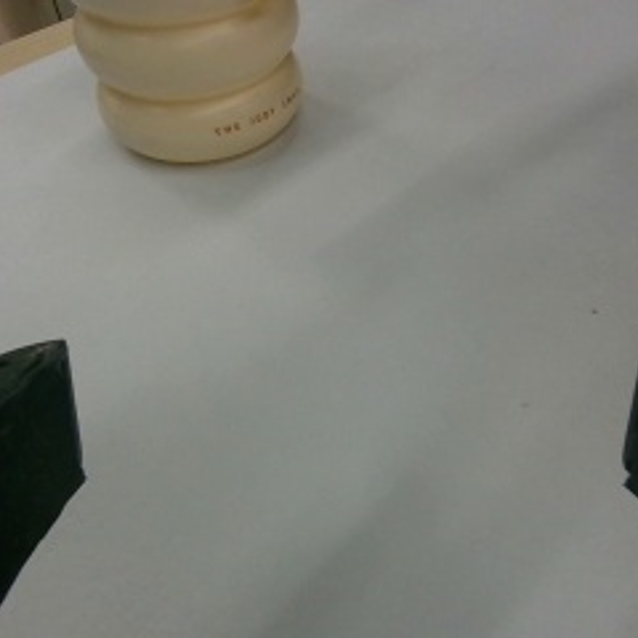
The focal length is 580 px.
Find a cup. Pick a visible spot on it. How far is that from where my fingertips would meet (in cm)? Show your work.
Where the fingertips would meet: at (355, 357), depth ≈ 11.4 cm
Cup: at (195, 81), depth ≈ 24.5 cm
Ahead = object depth − fingertip depth = 24.5 − 11.4 = 13.1 cm
Right of the fingertips ≈ -5.7 cm
Down from the fingertips ≈ -10.9 cm
Straight-line distance = √(ahead² + right² + down²) = √(13.1² + (-5.7)² + (-10.9)²) = 18.0 cm
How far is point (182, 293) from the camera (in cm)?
23.0
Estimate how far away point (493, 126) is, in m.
0.29
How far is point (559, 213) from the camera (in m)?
0.25
